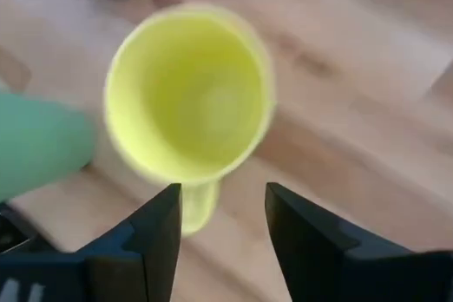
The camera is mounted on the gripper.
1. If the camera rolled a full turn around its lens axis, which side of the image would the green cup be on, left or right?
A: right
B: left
B
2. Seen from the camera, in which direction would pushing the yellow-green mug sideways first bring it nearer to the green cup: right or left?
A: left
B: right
A
